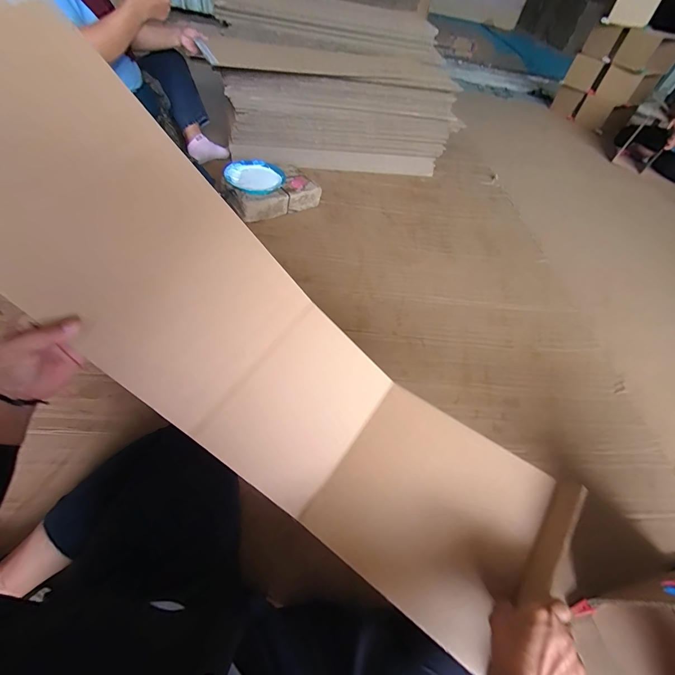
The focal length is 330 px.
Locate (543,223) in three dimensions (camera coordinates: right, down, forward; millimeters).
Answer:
(875, -482, 1389)

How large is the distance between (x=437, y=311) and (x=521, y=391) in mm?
338

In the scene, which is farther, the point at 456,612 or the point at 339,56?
the point at 339,56

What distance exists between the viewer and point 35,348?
1.087ft

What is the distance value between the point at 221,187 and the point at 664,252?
1852 millimetres

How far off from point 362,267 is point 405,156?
2.355 feet

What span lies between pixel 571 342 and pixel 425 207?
2.531ft

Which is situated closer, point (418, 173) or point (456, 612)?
point (456, 612)

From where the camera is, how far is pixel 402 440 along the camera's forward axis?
0.53 m

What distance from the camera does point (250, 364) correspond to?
0.47 m

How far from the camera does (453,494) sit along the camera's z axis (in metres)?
0.47

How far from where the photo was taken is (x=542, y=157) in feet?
5.81

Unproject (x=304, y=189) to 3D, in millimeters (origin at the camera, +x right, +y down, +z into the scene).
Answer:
(-123, -547, 1214)

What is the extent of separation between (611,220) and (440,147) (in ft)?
2.78

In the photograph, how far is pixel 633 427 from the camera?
870mm

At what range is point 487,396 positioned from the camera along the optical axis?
2.897 ft

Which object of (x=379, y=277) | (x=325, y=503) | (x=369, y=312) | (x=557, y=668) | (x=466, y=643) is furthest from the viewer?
(x=379, y=277)

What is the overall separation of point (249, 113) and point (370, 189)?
55.2cm

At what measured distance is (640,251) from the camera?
1392 mm

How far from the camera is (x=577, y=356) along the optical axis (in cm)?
99.6

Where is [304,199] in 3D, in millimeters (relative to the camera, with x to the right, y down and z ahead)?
(-122, -515, 1226)

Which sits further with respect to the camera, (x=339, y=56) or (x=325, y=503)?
(x=339, y=56)

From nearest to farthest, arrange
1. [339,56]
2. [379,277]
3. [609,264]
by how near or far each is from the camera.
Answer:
1. [379,277]
2. [609,264]
3. [339,56]
